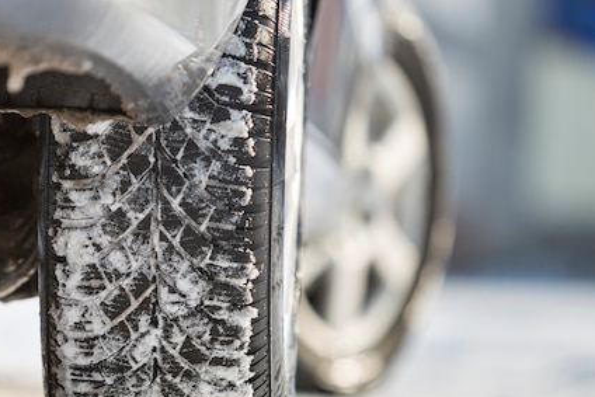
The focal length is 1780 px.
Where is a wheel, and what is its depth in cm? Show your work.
Pixel: (373, 220)
Edge pixels: (340, 392), (416, 18)
Size in the image = sqrt((416 - 340)^2 + (392 - 18)^2) = 382 px
True size ≈ 57.6 cm
Distance from the camera = focal length * true size / size in the image = 1780 * 57.6 / 382 = 268.4 cm
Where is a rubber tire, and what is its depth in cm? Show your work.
Pixel: (438, 205)
Edge pixels: (379, 382), (416, 14)
Size in the image = sqrt((416 - 379)^2 + (382 - 14)^2) = 370 px
True size ≈ 57.8 cm
Distance from the camera = focal length * true size / size in the image = 1780 * 57.8 / 370 = 278.1 cm
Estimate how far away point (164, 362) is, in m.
1.771
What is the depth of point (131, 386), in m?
1.781
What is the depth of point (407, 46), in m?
2.695
